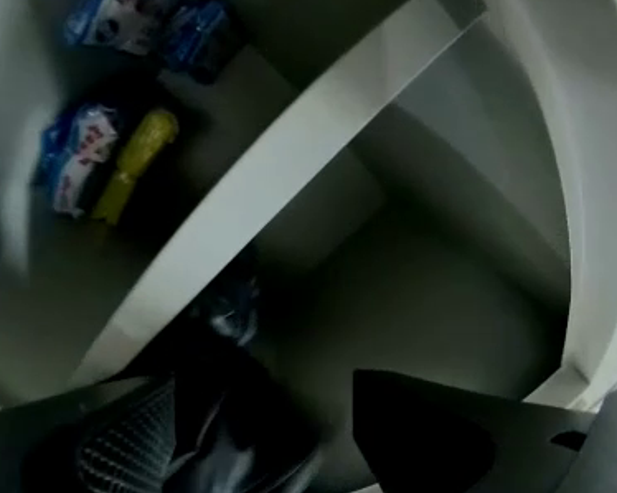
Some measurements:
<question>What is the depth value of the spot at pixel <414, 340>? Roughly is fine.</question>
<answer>Maybe 24 centimetres.</answer>
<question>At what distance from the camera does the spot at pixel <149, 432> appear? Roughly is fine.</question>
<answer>Depth: 5 centimetres.</answer>
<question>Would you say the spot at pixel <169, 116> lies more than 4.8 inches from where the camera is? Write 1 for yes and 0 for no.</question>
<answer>1</answer>
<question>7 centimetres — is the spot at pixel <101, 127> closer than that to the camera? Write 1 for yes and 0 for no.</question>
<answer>0</answer>
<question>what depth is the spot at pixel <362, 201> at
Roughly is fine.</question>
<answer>Estimated at 46 centimetres.</answer>
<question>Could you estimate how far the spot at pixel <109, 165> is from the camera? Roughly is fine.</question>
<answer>The depth is 23 centimetres.</answer>
